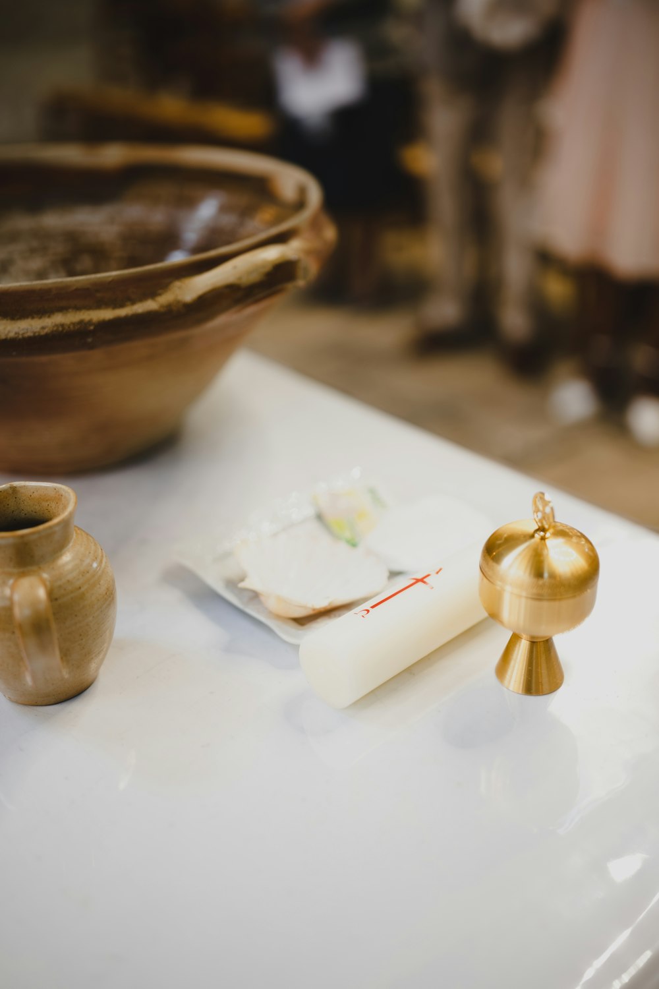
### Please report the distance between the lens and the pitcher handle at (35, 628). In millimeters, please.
773

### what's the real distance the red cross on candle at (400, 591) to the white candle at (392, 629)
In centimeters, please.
4

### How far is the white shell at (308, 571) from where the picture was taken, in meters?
0.95

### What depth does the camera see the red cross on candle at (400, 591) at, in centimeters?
88

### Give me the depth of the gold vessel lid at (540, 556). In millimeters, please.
788

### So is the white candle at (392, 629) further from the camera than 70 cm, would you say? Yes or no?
Yes

